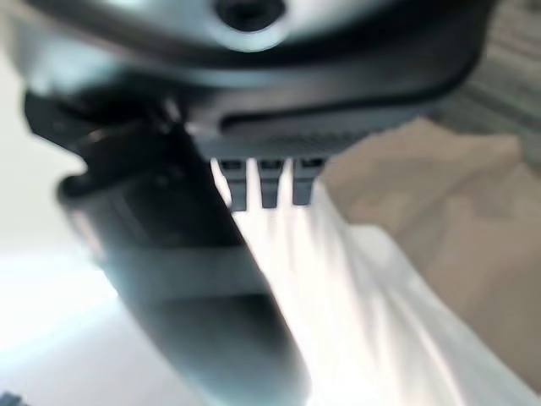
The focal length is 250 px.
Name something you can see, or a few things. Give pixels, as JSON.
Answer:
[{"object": "beige bed skirt", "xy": [448, 245]}]

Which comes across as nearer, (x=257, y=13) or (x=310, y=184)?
(x=257, y=13)

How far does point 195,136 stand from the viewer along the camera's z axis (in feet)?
0.211

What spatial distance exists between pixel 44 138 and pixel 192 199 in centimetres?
4.1

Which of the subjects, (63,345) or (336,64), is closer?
(336,64)

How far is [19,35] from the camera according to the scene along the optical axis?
0.152ft

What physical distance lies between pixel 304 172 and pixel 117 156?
0.242ft

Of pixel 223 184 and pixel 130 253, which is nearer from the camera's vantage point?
pixel 130 253

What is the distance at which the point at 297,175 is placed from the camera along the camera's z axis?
0.116 m

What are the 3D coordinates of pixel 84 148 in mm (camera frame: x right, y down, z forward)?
(-44, -15, 60)

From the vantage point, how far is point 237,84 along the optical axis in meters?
0.054

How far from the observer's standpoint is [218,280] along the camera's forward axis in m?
0.070

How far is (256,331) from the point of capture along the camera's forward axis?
77 mm

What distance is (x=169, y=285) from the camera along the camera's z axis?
0.223 ft

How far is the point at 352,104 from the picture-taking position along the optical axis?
0.060 meters

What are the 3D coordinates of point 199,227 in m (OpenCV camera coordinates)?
(-0.018, 0.004, 0.066)

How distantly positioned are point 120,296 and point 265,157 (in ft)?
0.186

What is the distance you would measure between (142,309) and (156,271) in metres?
0.012
